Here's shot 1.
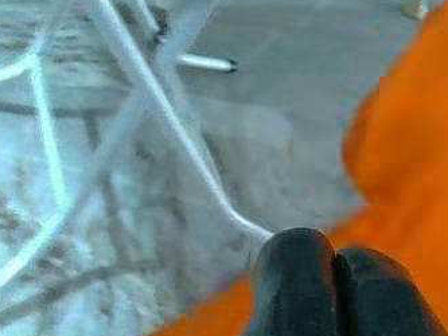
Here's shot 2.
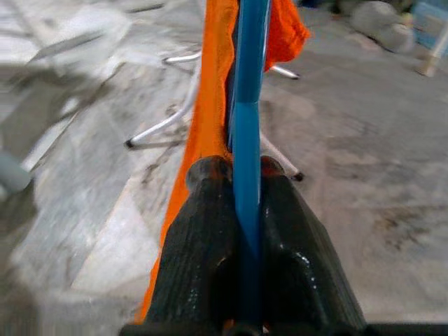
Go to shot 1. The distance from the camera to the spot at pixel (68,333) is 79.7 cm.
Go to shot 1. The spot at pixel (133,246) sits 90.7 cm from the camera.
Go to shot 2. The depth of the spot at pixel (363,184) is 94.7 cm.
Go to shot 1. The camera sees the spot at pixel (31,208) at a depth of 93.2 cm.
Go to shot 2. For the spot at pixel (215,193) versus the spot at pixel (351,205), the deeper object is the spot at pixel (351,205).
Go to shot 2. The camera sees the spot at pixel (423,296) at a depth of 76.9 cm.
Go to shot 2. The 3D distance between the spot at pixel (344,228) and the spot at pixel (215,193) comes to 88.6 cm.
